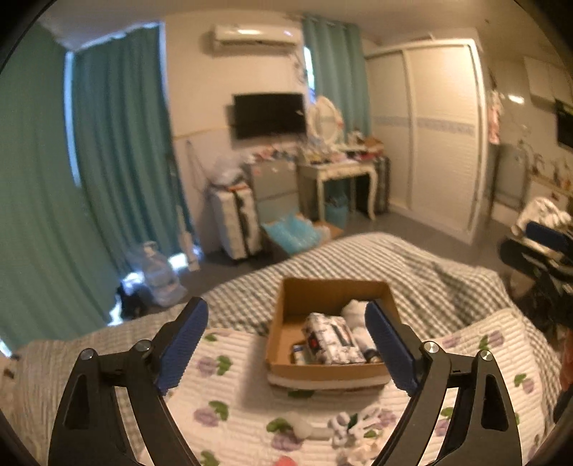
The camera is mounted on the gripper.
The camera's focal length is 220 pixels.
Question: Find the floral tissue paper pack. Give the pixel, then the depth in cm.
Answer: (331,339), 33.8 cm

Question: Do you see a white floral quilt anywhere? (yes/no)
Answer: Yes.

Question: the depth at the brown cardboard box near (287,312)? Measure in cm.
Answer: 45.8 cm.

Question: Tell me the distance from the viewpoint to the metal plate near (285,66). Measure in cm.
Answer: I'd need a view that shows the metal plate, and this one doesn't.

